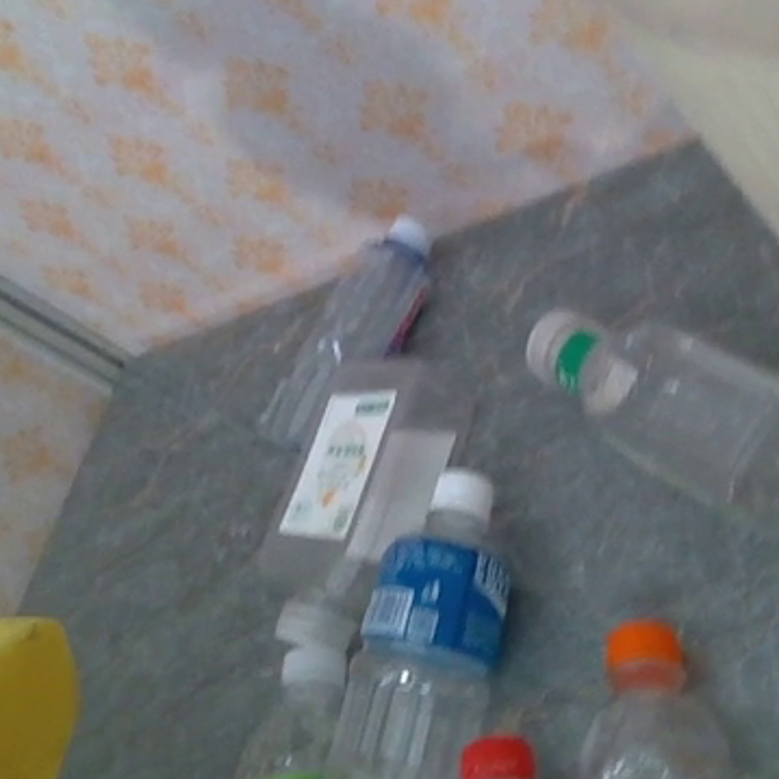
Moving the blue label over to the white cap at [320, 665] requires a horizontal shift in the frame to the left.
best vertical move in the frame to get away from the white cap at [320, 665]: up
